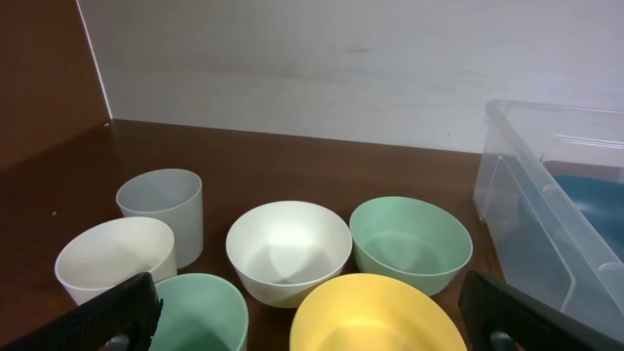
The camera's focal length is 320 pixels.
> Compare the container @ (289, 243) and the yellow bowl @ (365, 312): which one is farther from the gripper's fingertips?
The container
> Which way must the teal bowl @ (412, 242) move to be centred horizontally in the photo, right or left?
Left
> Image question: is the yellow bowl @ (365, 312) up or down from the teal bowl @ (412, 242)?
Down
